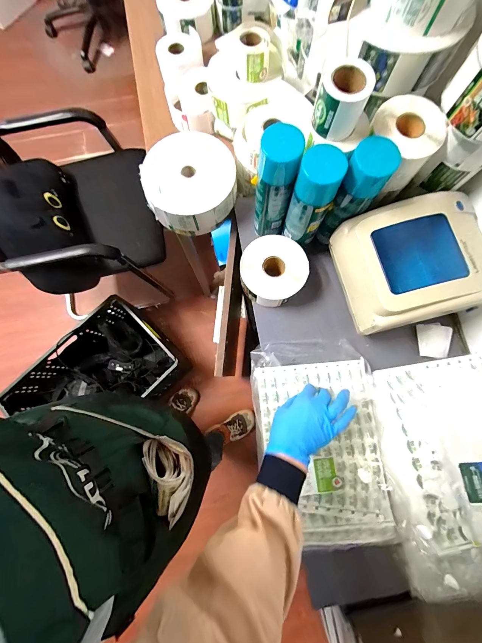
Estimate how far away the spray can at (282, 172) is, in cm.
48.9
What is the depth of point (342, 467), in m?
0.491
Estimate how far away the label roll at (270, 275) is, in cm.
57.2
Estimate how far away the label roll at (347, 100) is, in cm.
37.3
